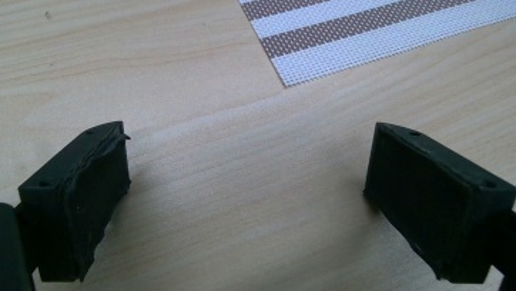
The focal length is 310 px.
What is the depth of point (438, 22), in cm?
13.7
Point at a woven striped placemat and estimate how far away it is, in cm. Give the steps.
Location: (342, 9)
Edges: (250, 19), (501, 19)
Apparent span = 501 − 250 = 251 px
Physical span ≈ 11.3 cm
Depth = focal length × physical span ÷ apparent span = 310 × 11.3 ÷ 251 = 14.0 cm
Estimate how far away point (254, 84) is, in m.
0.122
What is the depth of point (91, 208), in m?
0.073
